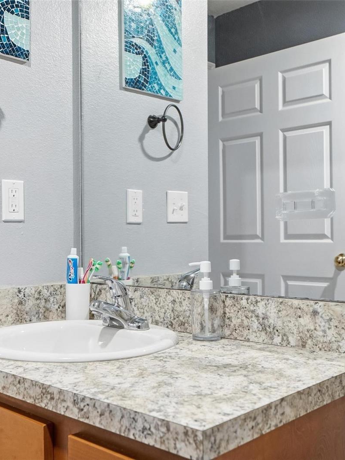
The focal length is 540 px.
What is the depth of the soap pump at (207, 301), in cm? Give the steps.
Edge pixels: (204, 260), (207, 340)
Real span ≈ 18.7 cm
Span in pixels = √((207 − 204)² + (340 − 260)²) = 80 px
Depth = focal length × real span / span in pixels = 540 × 18.7 / 80 = 126.2 cm
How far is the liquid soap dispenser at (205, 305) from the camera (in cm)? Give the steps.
Edge pixels: (204, 261), (207, 340)
Real span ≈ 18.6 cm
Span in pixels = √((207 − 204)² + (340 − 261)²) = 79 px
Depth = focal length × real span / span in pixels = 540 × 18.6 / 79 = 127.1 cm
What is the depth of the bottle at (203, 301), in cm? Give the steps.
Edge pixels: (204, 260), (207, 340)
Real span ≈ 18.7 cm
Span in pixels = √((207 − 204)² + (340 − 260)²) = 80 px
Depth = focal length × real span / span in pixels = 540 × 18.7 / 80 = 126.2 cm
